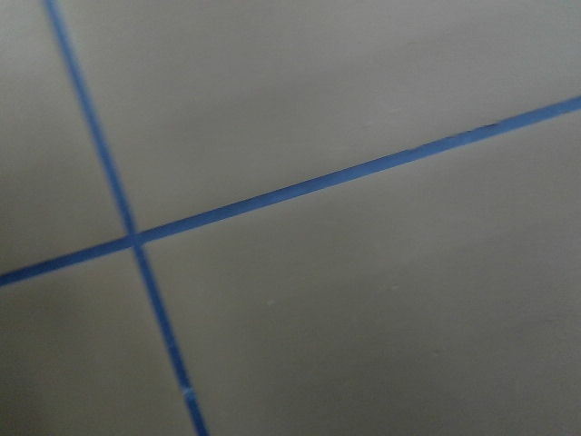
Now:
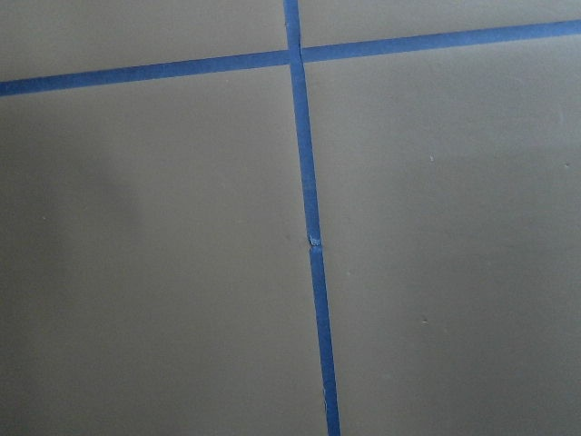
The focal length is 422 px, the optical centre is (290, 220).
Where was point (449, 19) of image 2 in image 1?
[259, 183]
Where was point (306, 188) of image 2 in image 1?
[168, 347]
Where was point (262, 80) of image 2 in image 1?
[112, 264]
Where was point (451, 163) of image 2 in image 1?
[290, 302]
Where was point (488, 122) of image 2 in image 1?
[314, 262]
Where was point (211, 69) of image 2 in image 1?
[68, 264]
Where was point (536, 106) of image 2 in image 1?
[353, 240]
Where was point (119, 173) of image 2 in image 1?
[10, 363]
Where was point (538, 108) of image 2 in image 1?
[356, 241]
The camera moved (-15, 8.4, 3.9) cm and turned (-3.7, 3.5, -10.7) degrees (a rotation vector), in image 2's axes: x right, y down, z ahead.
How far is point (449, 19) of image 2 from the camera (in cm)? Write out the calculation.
Match in image 1: (259, 183)
Lens distortion: small
Corrected for the turn = (259, 183) rotated by (3.7, -3.5, 10.7) degrees = (243, 148)
Shift in x = 243 - 449 = -206 px
Pixels from centre = 243 - 290 = -47 px
Depth = (focal length × move right - pixels from centre × move ahead) / shift = (422 × (-15) - (-47) × 3.9) / (-206) = (-6330 - (-183.3)) / (-206) = -6146.7 / (-206) = 29.8 cm
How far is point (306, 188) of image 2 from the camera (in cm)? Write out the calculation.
Match in image 1: (168, 347)
Lens distortion: small
Corrected for the turn = (168, 347) rotated by (3.7, -3.5, 10.7) degrees = (123, 293)
Shift in x = 123 - 306 = -183 px
Pixels from centre = 123 - 290 = -167 px
Depth = (focal length × move right - pixels from centre × move ahead) / shift = (422 × (-15) - (-167) × 3.9) / (-183) = (-6330 - (-651.3)) / (-183) = -5678.7 / (-183) = 31.0 cm
